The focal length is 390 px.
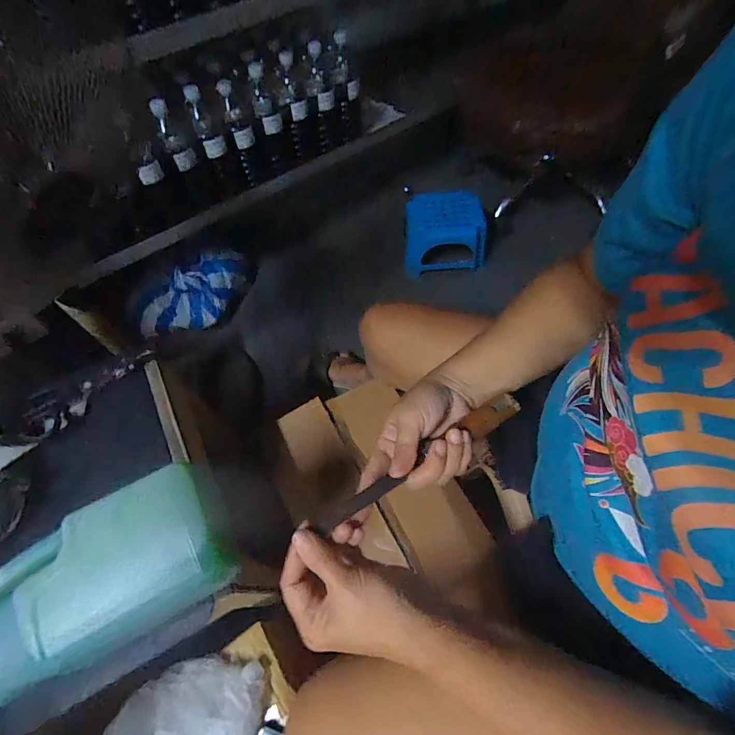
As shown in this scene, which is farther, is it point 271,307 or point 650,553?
point 271,307

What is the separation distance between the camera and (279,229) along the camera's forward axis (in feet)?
4.147

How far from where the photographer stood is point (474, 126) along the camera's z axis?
1.349 m

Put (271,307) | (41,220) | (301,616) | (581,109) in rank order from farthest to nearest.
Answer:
(271,307) > (581,109) > (41,220) > (301,616)

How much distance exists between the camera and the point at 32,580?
1.143 feet

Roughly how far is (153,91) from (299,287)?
0.665 metres

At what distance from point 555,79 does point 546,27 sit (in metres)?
0.522

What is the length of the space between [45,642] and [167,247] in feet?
3.038

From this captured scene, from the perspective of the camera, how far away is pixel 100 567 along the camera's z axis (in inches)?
13.81

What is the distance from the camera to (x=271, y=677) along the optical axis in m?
0.503

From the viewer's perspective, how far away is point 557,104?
0.920 meters

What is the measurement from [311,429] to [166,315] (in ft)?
2.175

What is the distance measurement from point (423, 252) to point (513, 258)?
484 millimetres

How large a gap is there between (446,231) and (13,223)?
102.3 cm

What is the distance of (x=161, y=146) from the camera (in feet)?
2.758

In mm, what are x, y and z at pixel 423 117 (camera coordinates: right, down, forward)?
(172, -764, 1199)

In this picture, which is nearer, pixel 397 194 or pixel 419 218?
pixel 419 218

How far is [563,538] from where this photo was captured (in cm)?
34.6

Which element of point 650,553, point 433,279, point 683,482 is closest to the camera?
point 683,482

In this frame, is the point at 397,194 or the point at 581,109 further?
the point at 397,194

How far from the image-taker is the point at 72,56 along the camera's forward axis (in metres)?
0.664

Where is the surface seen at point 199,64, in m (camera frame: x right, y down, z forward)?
(-0.362, -0.653, 0.845)

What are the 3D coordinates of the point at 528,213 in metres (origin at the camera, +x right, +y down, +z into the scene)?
(0.559, -0.533, 1.362)
